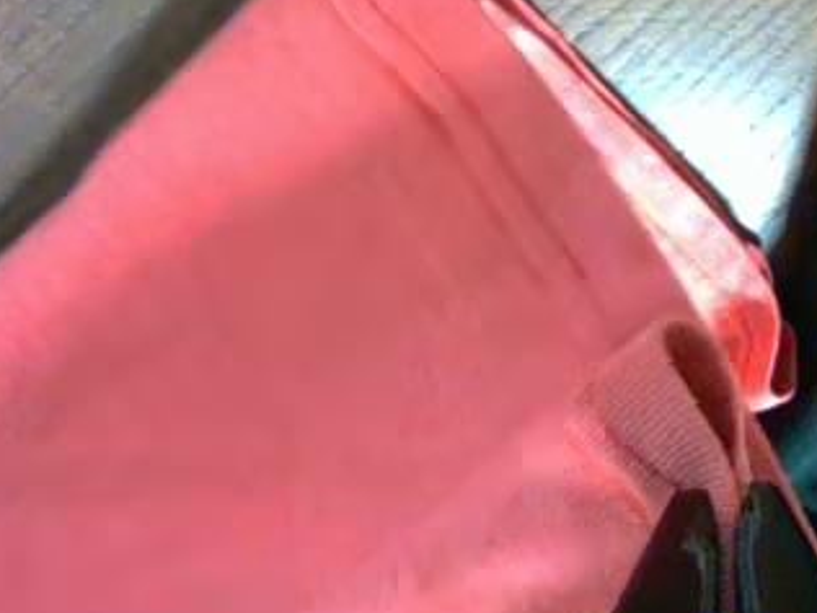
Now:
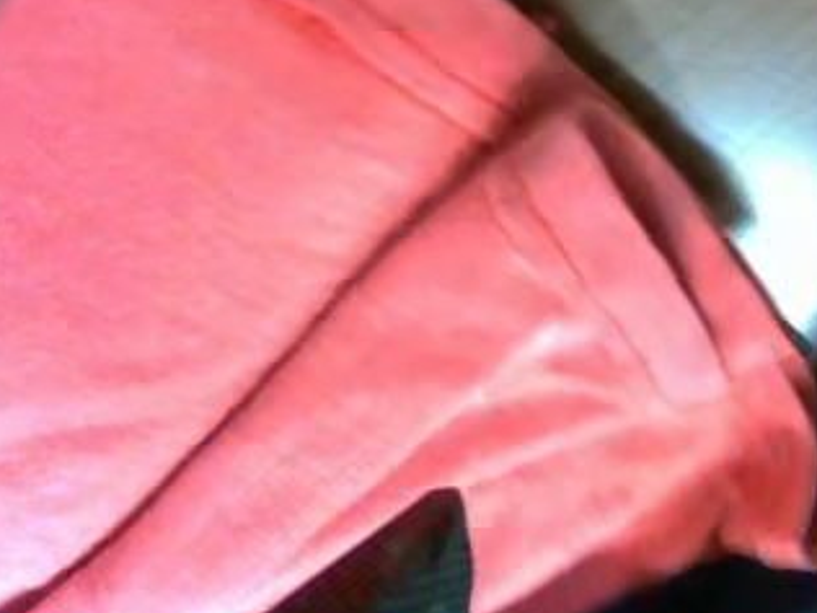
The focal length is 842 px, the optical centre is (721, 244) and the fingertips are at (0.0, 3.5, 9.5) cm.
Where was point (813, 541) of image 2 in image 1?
[778, 383]
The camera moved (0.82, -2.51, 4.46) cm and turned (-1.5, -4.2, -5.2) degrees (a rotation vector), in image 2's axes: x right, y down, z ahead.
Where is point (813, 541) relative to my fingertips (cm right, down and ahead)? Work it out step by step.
Match in image 1: (778, 383)
Lens distortion: small
Corrected for the turn = (778, 383) rotated by (1.5, 4.2, 5.2) degrees = (828, 369)
Shift in y = 369 - 541 = -172 px
Pixels from centre = 369 - 244 = 125 px
Depth = (focal length * move down - pixels from centre * move ahead) / shift = (842 * (-2.51) - 125 * 4.46) / (-172) = (-2113.42 - 557.5) / (-172) = -2670.92 / (-172) = 15.5 cm
Right of the camera = (x - centre x) * depth / focal length = (813 - 721) * 15.5 / 842 = 1.7 cm
Down from the camera = (y - centre y) * depth / focal length = (541 - 244) * 15.5 / 842 = 5.5 cm
Offset = (right, down, depth) - fingertips = (1.7, 5.5, 15.5) - (0.0, 3.5, 9.5) = (1.7, 2.0, 6.0) cm
Between the fingers? no
